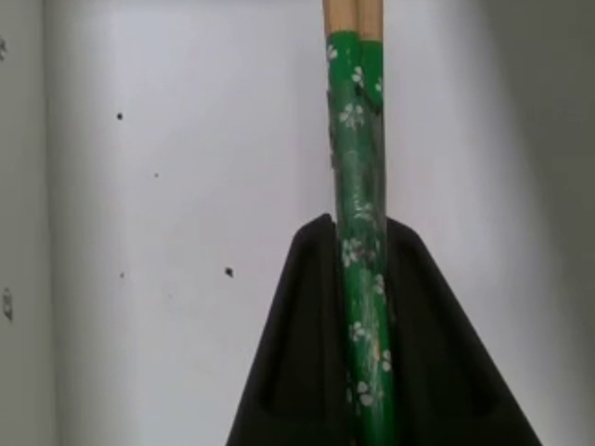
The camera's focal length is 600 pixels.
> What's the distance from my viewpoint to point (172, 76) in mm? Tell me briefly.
The camera is separated from point (172, 76) by 303 mm.
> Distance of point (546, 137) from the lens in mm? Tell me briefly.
The estimated depth of point (546, 137) from the camera is 310 mm.
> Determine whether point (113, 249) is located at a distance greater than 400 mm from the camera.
no
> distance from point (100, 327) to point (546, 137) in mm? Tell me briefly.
A string stretched from point (100, 327) to point (546, 137) would measure 236 mm.
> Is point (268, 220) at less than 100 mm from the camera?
no
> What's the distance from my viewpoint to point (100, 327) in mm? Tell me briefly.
Point (100, 327) is at a depth of 260 mm.
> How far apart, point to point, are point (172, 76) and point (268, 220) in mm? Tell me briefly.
Point (172, 76) and point (268, 220) are 88 mm apart.
